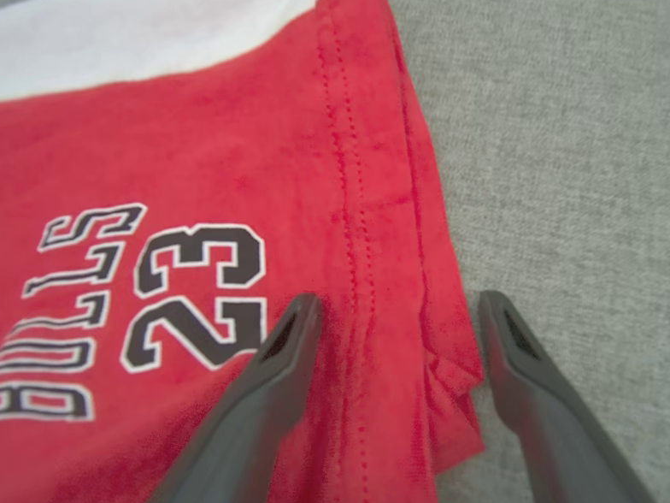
Q: farther from camera: the shorts @ (93, 135) than the surface at (488, 346)? Return a boolean.
A: True
Q: farther from camera: the surface at (285, 46) than the surface at (423, 380)? Return a boolean.
A: True
Q: farther from camera: the surface at (433, 230) than the surface at (490, 501)? Return a boolean.
A: True
Q: Quick one: depth of the surface at (332, 375) in inches? Digits only.
A: 3.7
Q: distance camera the surface at (384, 121)
[inches] Digits only.
A: 4.4
